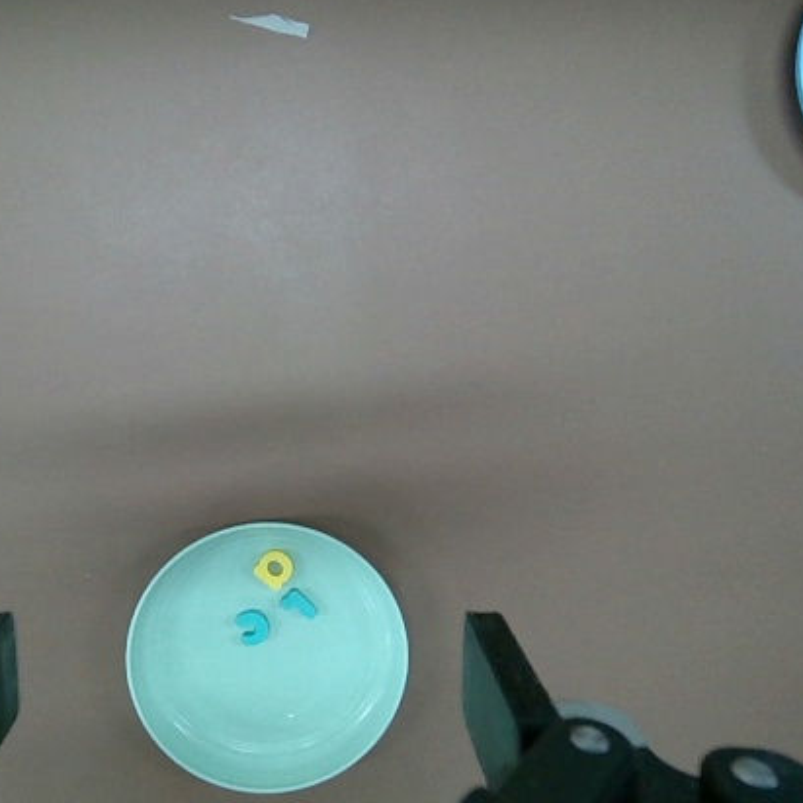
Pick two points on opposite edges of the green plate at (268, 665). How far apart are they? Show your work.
True size ≈ 19.7 cm
Edge pixels: (127, 658), (407, 658)
Size in the image = 407 − 127 = 280 px
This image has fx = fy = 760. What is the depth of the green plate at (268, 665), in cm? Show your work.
Distance = focal length × true size ÷ size in the image = 760 × 19.7 ÷ 280 = 53.5 cm
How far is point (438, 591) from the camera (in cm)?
55.4
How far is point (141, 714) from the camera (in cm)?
52.4
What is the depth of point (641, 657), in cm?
56.2
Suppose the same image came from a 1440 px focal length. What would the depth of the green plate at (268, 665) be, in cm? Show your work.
Distance = focal length × true size ÷ size in the image = 1440 × 19.7 ÷ 280 = 101.3 cm
